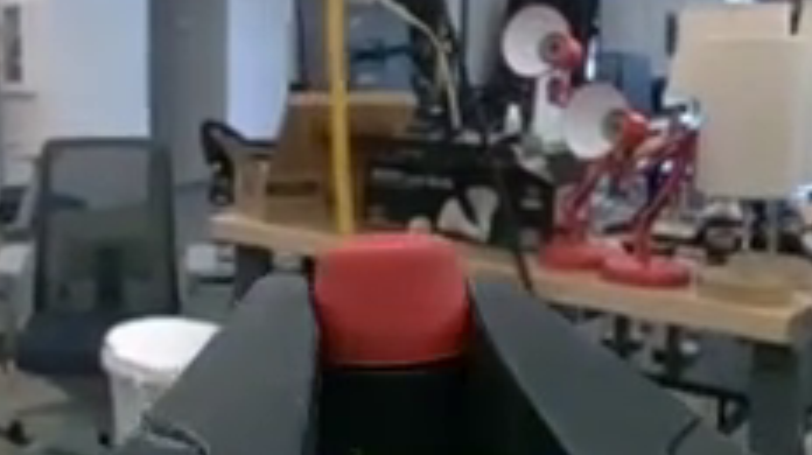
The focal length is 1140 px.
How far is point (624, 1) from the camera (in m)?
5.37
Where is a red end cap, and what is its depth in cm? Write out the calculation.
Location: (390, 295)
Opposite edges: (316, 301), (467, 301)
Apparent size = 467 - 316 = 151 px
True size ≈ 1.3 cm
Distance from the camera = focal length * true size / apparent size = 1140 * 1.3 / 151 = 9.8 cm
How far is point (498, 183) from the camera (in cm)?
215.6
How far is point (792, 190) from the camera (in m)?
1.75
